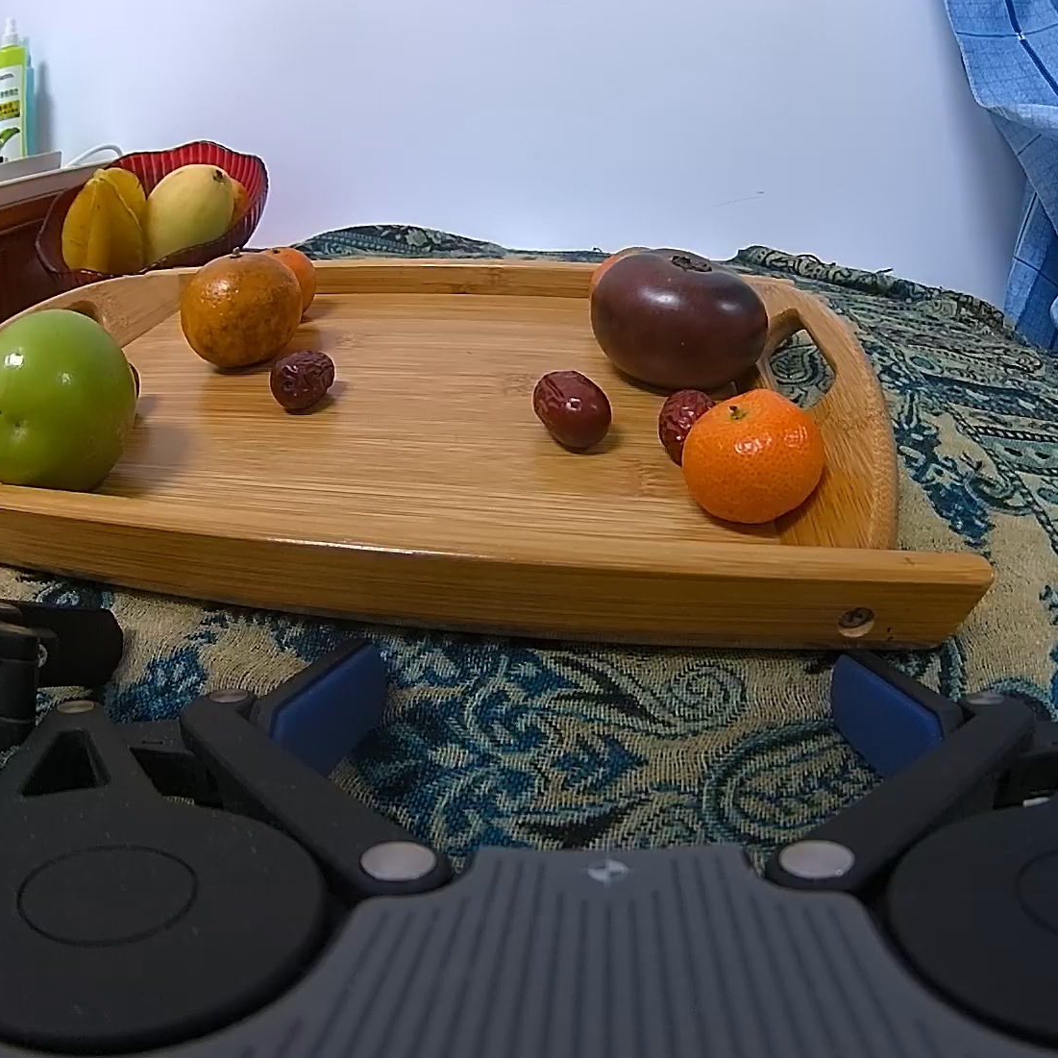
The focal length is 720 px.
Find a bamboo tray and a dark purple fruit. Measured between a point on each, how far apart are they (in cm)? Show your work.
Bamboo tray: pixel (424, 497), depth ≈ 19.3 cm
Dark purple fruit: pixel (573, 409), depth ≈ 20.9 cm
Offset in the image plane ≈ 4.8 cm
Depth offset = 20.9 - 19.3 = 1.6 cm
Total distance = sqrt(offset in the image plane^2 + depth offset^2) = sqrt(4.8^2 + 1.6^2) = 5.1 cm
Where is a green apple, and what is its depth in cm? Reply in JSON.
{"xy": [50, 392], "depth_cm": 15.0}
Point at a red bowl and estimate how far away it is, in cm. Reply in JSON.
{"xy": [50, 245], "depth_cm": 43.7}
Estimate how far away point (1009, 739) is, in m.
0.071
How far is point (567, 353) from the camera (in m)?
0.291
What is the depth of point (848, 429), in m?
0.190
